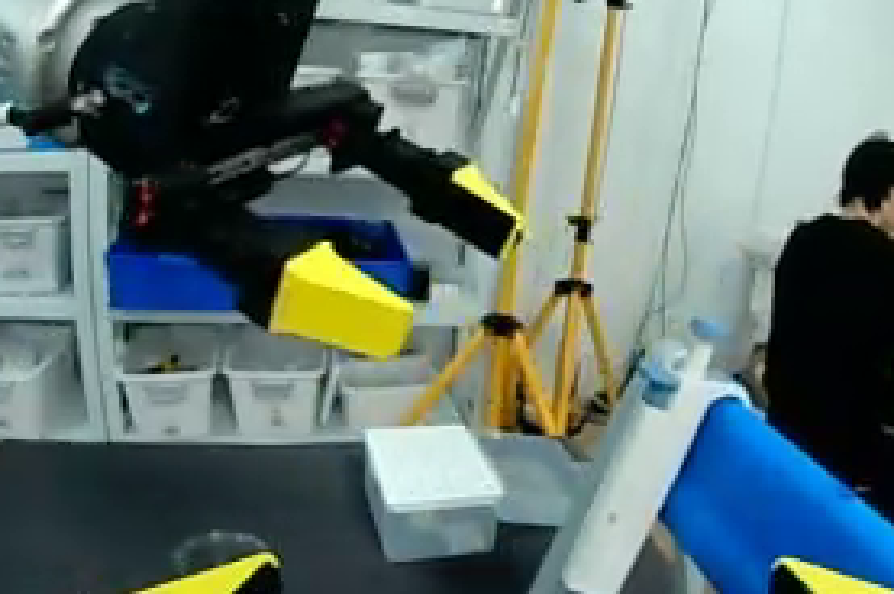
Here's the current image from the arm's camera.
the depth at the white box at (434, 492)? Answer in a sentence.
Along the camera's viewing axis, the white box at (434, 492) is 56.6 cm out.
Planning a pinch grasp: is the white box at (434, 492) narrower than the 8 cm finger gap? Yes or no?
no
